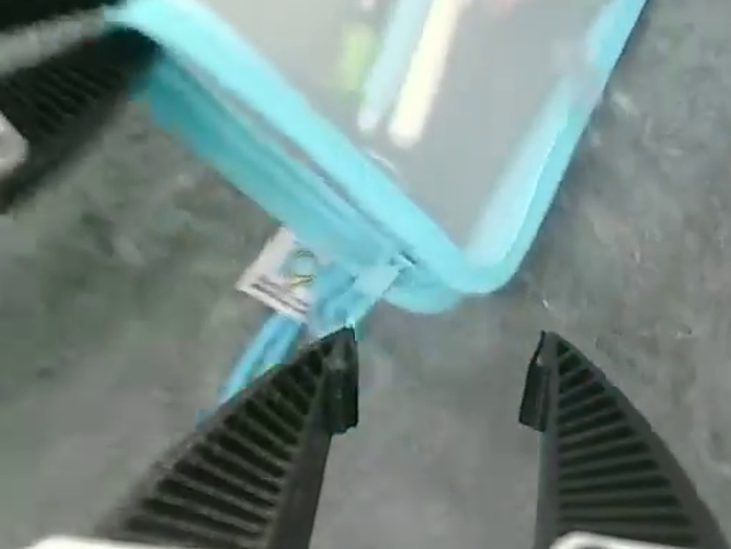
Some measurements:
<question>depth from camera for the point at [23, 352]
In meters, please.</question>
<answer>0.239 meters.</answer>
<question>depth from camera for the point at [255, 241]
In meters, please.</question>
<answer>0.250 meters.</answer>
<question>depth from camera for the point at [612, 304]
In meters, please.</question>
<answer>0.264 meters.</answer>
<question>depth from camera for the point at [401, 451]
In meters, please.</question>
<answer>0.250 meters.</answer>
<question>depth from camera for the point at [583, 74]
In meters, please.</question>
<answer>0.231 meters.</answer>
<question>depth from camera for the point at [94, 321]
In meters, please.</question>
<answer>0.242 meters.</answer>
